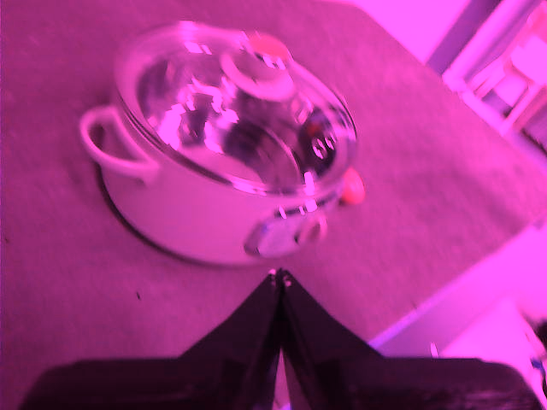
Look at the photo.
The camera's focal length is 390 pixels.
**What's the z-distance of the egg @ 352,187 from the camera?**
Approximately 541 mm

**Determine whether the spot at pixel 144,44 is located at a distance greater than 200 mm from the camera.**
Yes

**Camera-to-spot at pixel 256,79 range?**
Approximately 338 mm

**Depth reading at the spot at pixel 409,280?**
Approximately 504 mm

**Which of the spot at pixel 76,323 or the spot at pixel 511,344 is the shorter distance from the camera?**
The spot at pixel 76,323

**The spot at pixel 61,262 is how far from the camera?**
Approximately 344 mm

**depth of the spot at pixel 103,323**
Approximately 327 mm

